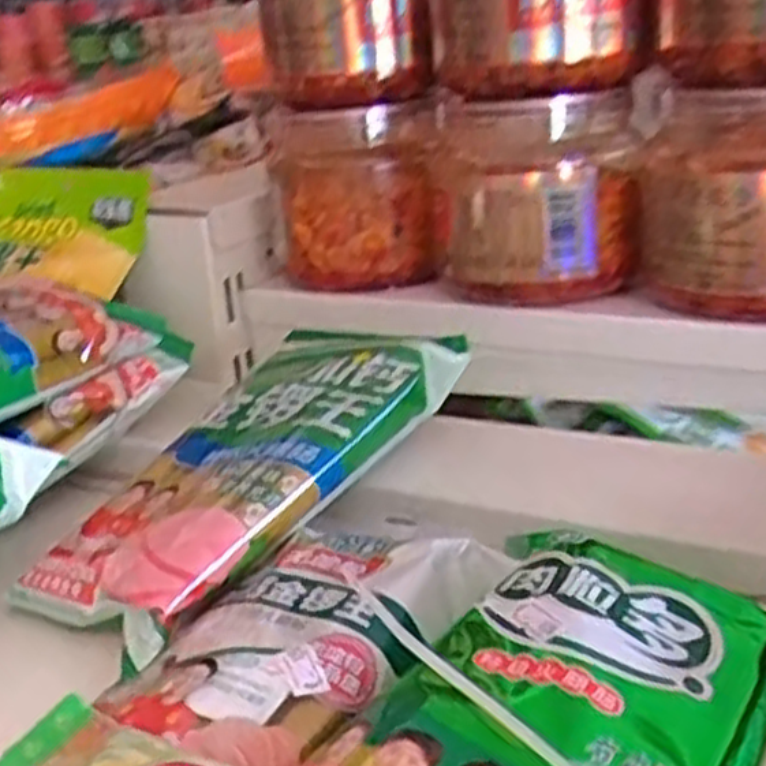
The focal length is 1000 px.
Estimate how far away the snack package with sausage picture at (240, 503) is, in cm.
43.6
